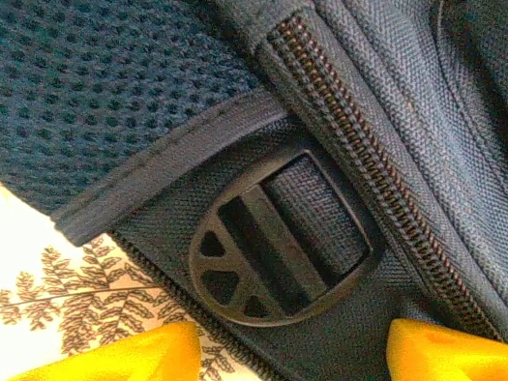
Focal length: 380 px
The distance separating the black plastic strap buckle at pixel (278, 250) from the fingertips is three centimetres.
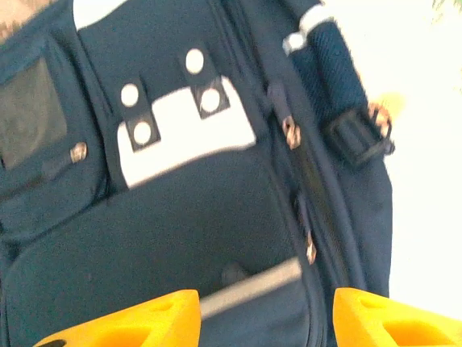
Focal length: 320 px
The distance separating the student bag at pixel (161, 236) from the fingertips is fourteen centimetres.
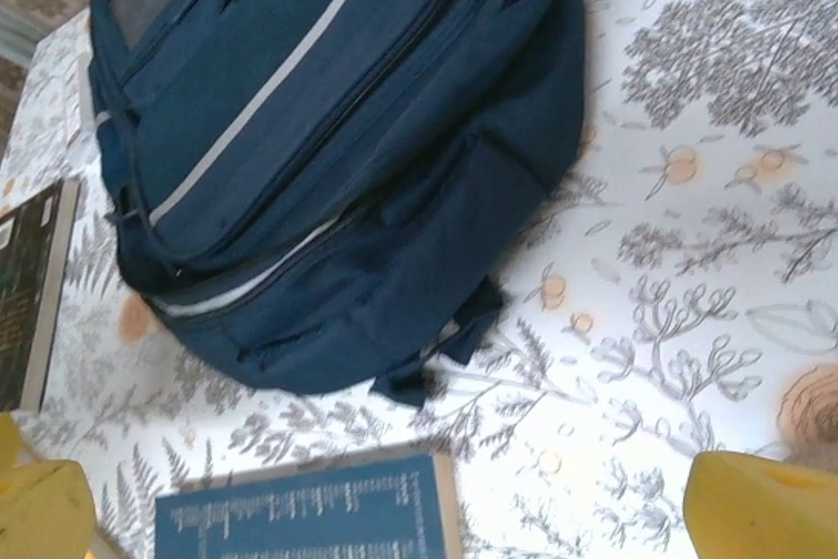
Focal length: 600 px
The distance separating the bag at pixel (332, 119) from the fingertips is twenty-one centimetres.
